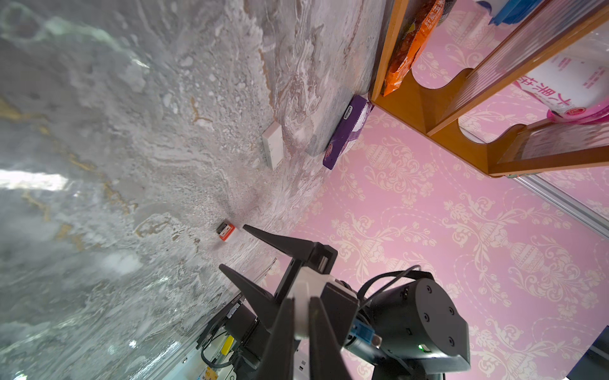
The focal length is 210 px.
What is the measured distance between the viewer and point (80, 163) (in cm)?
7.7

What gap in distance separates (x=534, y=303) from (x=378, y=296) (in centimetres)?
84.5

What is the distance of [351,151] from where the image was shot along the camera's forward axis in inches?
32.01

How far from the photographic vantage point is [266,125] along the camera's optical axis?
0.176m

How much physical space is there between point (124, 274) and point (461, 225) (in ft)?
2.945

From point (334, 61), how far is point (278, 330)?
0.752 ft

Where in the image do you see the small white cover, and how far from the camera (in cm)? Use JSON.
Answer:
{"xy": [302, 322], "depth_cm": 8.2}

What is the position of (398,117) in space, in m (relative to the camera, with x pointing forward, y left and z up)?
(0.458, -0.206, 0.140)

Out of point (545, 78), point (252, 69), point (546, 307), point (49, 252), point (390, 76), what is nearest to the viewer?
point (49, 252)

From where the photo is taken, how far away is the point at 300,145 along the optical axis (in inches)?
11.22

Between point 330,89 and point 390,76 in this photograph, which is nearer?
point 330,89

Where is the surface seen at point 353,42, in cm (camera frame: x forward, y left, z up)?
(23.7, -5.7, 15.0)

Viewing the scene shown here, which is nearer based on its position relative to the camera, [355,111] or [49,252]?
[49,252]

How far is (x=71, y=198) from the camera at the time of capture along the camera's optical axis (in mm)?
81

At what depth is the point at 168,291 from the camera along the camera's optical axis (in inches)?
7.78

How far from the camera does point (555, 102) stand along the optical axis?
25.5cm

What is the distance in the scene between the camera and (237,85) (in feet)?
0.400

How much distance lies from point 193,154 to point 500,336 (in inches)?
40.72
